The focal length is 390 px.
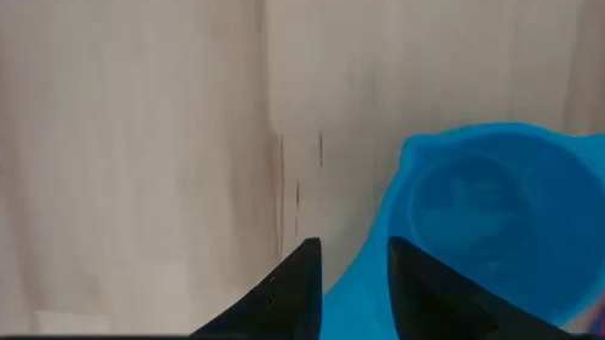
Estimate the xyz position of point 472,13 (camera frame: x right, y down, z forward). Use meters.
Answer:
(0.060, -0.055, 0.137)

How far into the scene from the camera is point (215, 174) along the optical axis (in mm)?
169

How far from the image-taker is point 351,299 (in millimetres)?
129

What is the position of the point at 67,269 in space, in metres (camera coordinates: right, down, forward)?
(-0.115, 0.049, 0.196)

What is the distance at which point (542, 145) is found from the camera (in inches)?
4.74

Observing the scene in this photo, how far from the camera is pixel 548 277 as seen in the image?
128 mm

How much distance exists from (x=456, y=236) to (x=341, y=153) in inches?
2.18

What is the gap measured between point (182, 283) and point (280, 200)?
64 mm

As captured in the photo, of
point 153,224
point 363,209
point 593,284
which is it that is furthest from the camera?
point 153,224

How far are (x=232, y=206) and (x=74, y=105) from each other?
3.23 inches

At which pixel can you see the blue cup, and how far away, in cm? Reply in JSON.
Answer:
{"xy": [503, 228], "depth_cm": 14.6}

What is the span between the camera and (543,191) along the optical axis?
0.439ft

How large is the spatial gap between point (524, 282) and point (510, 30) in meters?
0.09

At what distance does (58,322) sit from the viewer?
0.668ft

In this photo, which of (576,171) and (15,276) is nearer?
(576,171)

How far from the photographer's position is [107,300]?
19.5cm

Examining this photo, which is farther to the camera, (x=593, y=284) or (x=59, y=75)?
(x=59, y=75)

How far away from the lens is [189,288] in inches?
7.23
